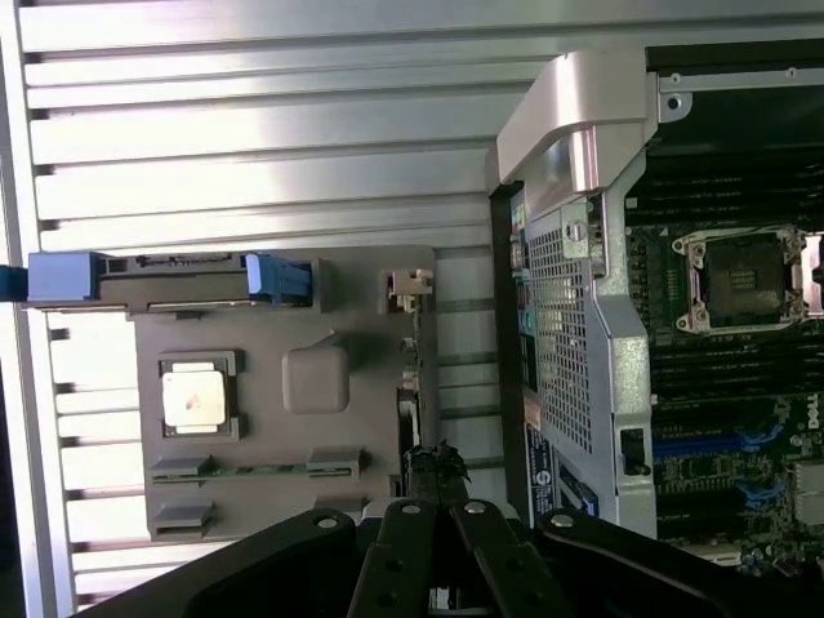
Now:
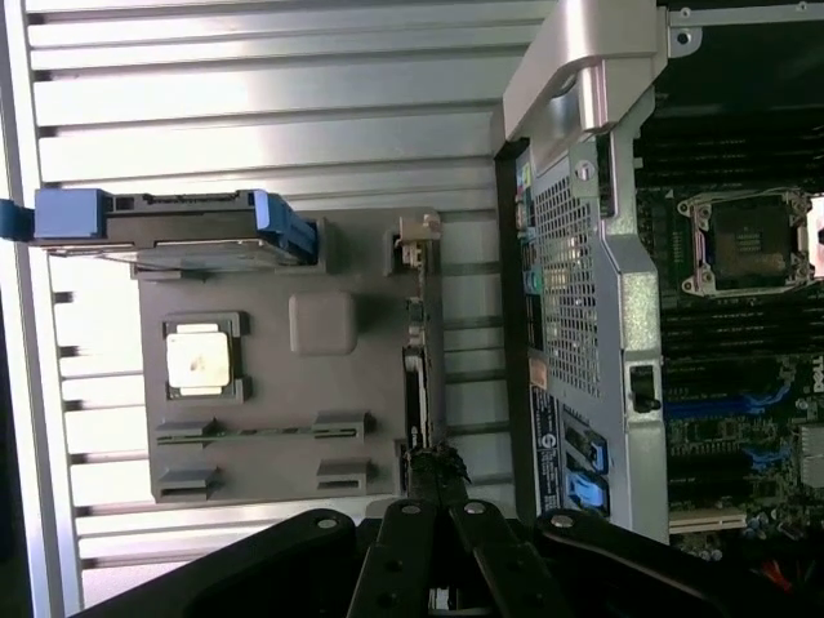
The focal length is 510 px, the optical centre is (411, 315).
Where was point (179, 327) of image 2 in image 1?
[175, 365]
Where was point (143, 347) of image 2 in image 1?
[139, 385]
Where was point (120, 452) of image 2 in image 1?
[116, 487]
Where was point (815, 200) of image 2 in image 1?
[809, 238]
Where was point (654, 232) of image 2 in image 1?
[648, 271]
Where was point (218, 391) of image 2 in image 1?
[214, 429]
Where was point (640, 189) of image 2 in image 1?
[634, 228]
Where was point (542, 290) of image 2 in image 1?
[536, 333]
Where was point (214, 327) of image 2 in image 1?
[210, 365]
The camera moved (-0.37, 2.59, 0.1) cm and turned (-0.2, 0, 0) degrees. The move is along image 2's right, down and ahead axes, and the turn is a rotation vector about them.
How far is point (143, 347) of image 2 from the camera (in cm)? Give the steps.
Same point in image 1: (139, 385)
Lens distortion: small
With the camera's turn undone = (139, 385) rotated by (0.2, 0, 0) degrees = (139, 383)
Disparity in y = 383 − 347 = 36 px
Pixels from centre = 383 − 315 = 68 px
Depth = (focal length × move down − pixels from centre × move ahead) ÷ disparity = (510 × 2.59 − 68 × 0.1) ÷ 36 = (1320.9 − 6.8) ÷ 36 = 1314.1 ÷ 36 = 36.5 cm
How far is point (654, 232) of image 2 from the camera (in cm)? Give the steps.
Same point in image 1: (648, 271)
Lens distortion: small
With the camera's turn undone = (648, 271) rotated by (0.2, 0, 0) degrees = (648, 269)
Disparity in y = 269 − 232 = 37 px
Pixels from centre = 269 − 315 = -46 px
Depth = (focal length × move down − pixels from centre × move ahead) ÷ disparity = (510 × 2.59 − (-46) × 0.1) ÷ 37 = (1320.9 − (-4.6)) ÷ 37 = 1325.5 ÷ 37 = 35.8 cm
